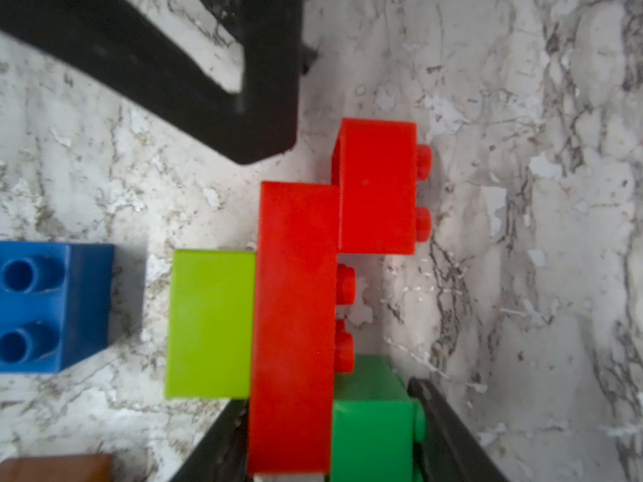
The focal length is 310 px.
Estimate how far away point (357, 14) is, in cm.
11.0
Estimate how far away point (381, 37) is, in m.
0.110
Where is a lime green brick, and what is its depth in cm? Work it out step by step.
Location: (211, 276)
Edges: (168, 323), (252, 327)
Apparent size = sqrt((252 - 168)^2 + (327 - 323)^2) = 84 px
True size ≈ 1.9 cm
Depth = focal length * true size / apparent size = 310 * 1.9 / 84 = 7.0 cm
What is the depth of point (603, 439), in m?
0.109
